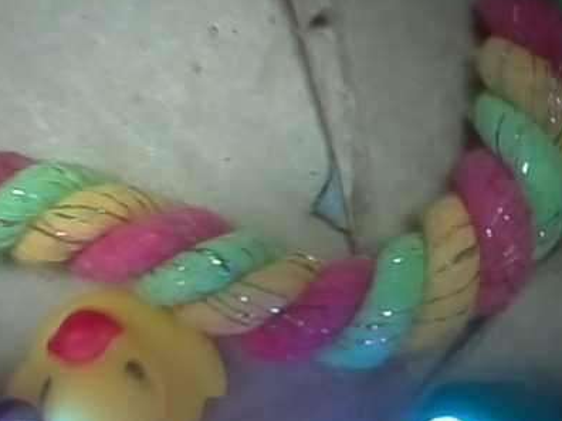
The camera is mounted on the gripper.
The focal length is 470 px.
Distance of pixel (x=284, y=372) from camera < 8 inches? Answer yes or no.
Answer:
yes
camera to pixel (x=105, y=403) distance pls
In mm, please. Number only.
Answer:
67
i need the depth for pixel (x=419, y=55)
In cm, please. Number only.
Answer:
8.9
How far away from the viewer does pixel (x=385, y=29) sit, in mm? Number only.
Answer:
88
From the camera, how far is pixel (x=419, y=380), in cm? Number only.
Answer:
8.5
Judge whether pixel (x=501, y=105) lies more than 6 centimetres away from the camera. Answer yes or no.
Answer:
yes
